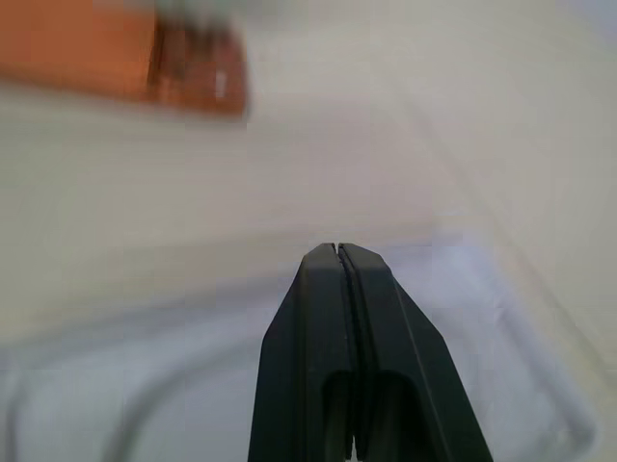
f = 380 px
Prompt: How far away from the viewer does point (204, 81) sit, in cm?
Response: 18.5 cm

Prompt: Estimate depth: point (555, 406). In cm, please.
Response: 15.2 cm

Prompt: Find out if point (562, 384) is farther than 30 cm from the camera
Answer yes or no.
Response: no

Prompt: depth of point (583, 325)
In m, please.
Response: 0.183 m

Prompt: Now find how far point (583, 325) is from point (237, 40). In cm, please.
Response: 24.3 cm

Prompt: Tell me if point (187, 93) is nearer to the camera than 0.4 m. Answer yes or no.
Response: yes

